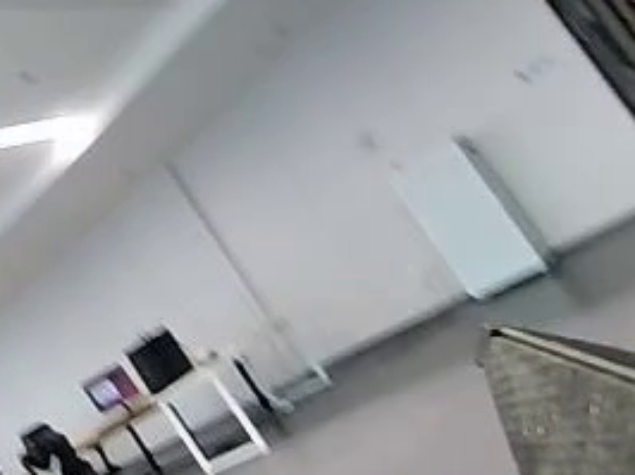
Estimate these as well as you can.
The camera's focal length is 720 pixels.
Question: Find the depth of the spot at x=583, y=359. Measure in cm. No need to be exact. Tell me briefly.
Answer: In camera coordinates, the spot at x=583, y=359 has a depth of 8cm.

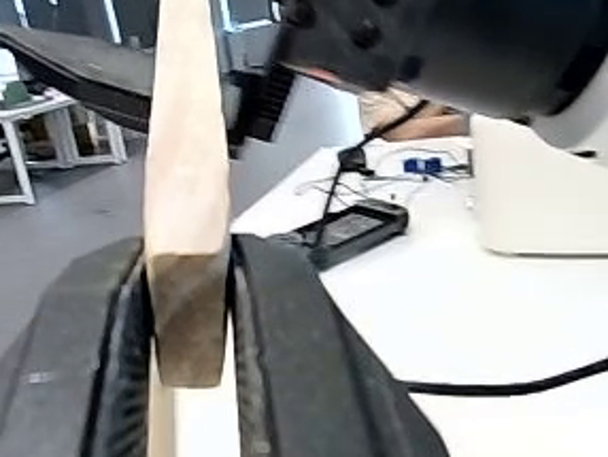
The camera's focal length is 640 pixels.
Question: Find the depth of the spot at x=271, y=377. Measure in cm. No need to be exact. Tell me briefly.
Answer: In camera coordinates, the spot at x=271, y=377 has a depth of 6cm.

